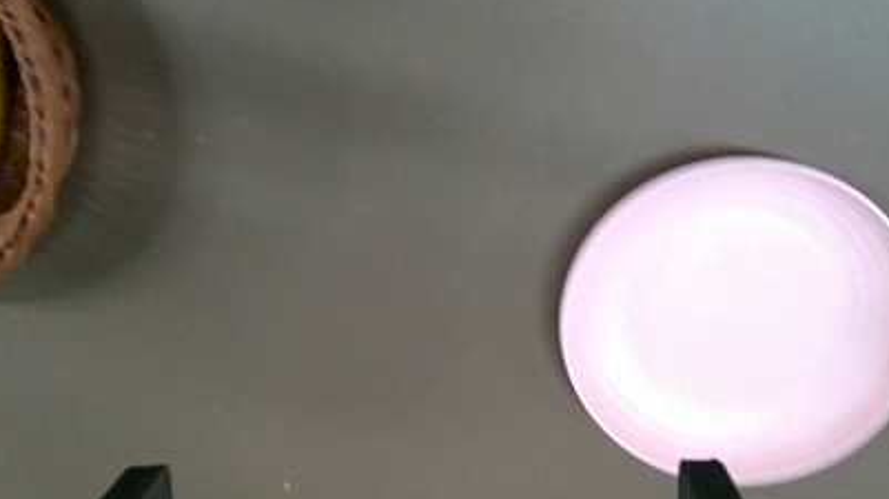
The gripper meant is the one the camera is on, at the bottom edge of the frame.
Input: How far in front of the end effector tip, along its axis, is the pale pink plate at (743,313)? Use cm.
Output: 31.5 cm
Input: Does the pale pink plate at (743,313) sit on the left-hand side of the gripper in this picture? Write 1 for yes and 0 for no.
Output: 0
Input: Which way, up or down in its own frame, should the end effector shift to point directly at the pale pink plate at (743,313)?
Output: down
